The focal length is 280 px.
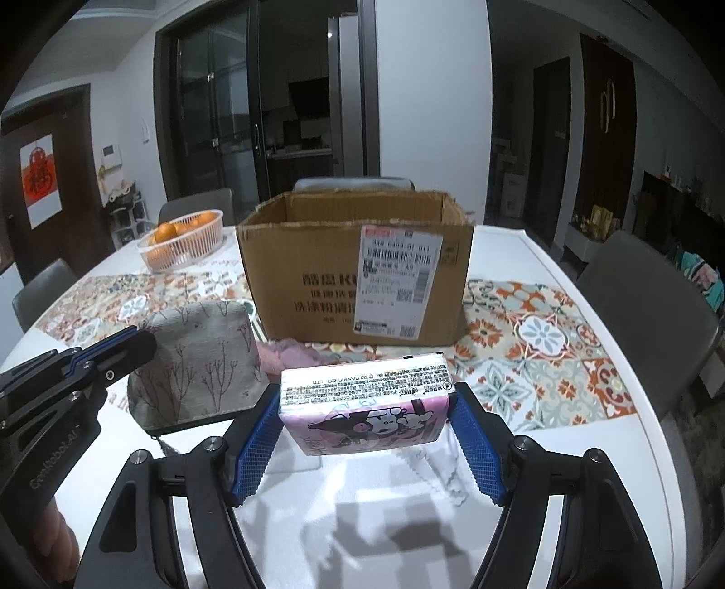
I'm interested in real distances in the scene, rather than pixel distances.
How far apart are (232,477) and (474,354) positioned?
297mm

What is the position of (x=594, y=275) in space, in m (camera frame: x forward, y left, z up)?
(0.439, -0.479, 0.076)

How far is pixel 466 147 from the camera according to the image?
1201mm

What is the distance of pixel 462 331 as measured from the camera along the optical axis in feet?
1.124

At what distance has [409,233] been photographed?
23.8 centimetres

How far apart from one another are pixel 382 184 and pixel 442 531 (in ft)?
2.462

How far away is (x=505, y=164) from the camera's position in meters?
2.907

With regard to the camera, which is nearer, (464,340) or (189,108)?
(464,340)

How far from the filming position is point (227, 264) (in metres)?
0.540

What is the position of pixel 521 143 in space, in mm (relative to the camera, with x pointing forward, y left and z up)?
(2655, -1950, 2120)

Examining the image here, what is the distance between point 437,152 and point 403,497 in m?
1.477

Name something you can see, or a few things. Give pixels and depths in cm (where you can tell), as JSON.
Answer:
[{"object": "pink cartoon-printed tissue pack", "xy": [367, 408], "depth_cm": 10.1}, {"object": "worktop", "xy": [627, 472]}, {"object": "grey fabric pouch", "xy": [199, 363], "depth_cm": 13.8}]

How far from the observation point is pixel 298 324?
31.5cm

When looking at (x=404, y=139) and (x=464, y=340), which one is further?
(x=404, y=139)

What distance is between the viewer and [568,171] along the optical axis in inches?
73.46

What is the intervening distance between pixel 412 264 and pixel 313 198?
0.195m

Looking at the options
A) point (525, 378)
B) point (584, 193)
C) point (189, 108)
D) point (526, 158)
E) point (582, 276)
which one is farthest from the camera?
point (526, 158)

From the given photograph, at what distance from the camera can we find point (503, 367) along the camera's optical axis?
0.951 ft
